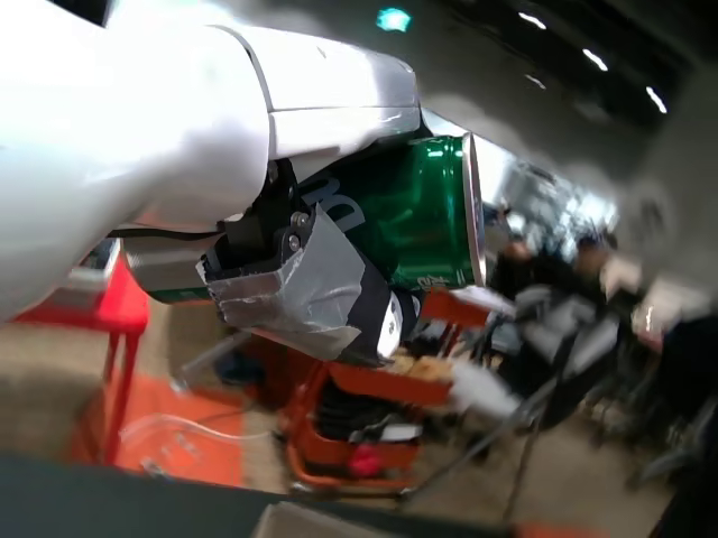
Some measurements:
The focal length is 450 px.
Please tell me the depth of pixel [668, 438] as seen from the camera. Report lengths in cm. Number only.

277.3

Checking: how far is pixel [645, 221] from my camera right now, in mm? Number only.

4136

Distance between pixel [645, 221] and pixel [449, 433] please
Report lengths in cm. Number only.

328.7

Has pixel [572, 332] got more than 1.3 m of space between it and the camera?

Yes

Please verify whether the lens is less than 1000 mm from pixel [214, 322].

No

